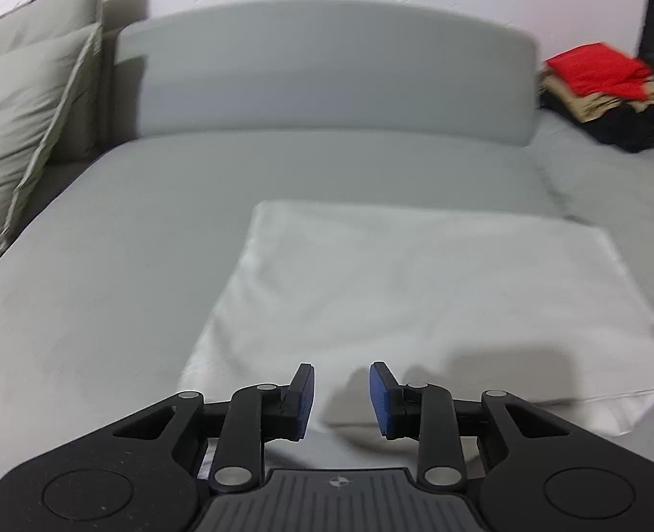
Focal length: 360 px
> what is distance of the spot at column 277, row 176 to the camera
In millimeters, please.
443 millimeters
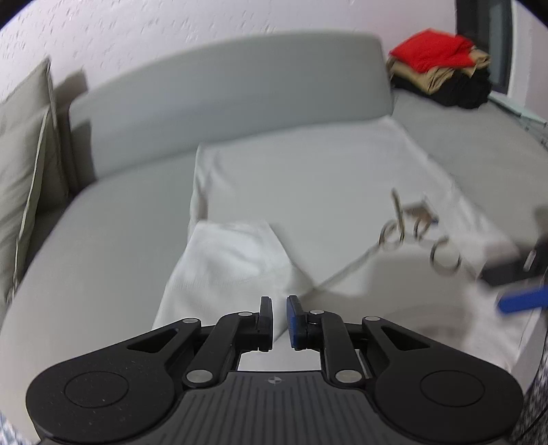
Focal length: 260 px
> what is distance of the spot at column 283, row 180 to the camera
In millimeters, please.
357 millimeters
